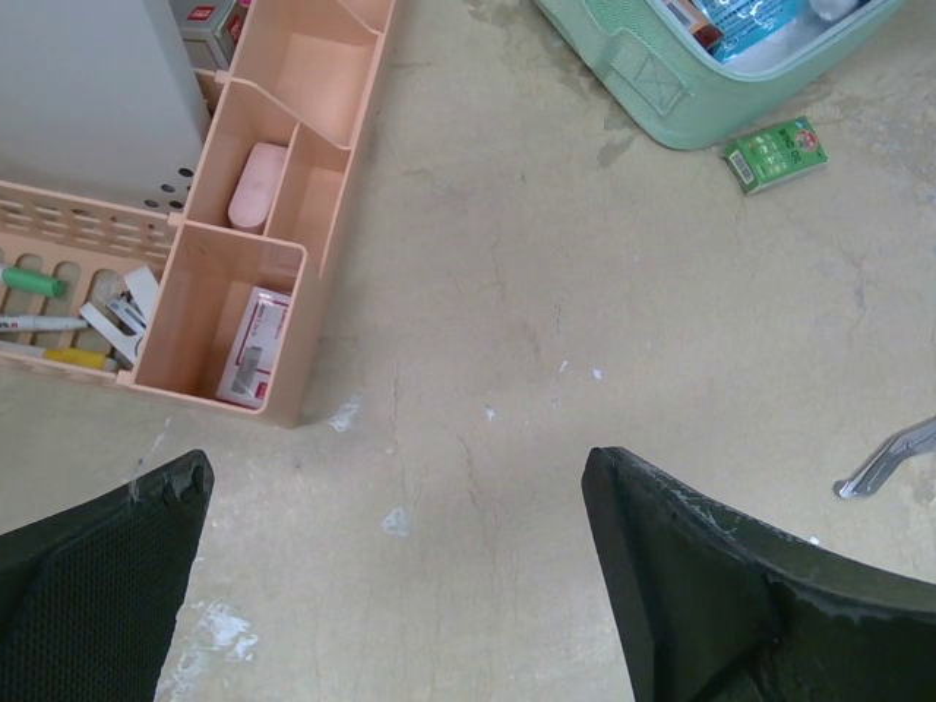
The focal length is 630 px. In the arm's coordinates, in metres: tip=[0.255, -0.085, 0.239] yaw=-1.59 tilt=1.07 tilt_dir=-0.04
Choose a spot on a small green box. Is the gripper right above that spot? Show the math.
Small green box: pixel (775, 154)
Where the gripper would land: (409, 490)
Offset right in the picture ~ 0.234 m
Offset up in the picture ~ 0.215 m
Picture right, in the arm's axes = (cos(yaw), sin(yaw)) = (cos(-1.59), sin(-1.59)) = (-0.019, -1.000)
Picture up, in the arm's axes = (-sin(yaw), cos(yaw)) = (1.000, -0.019)
Move = offset right * picture right + offset up * picture up = 0.234 * (-0.019, -1.000) + 0.215 * (1.000, -0.019) = (0.211, -0.238) m
Target = tip + move = (0.255, -0.085) + (0.211, -0.238) = (0.466, -0.323) m
Length of the move = sqrt(0.211**2 + (-0.238)**2) = 0.318 m
Lined up (within 0.02 m)? 0.318 >= 0.02, so no
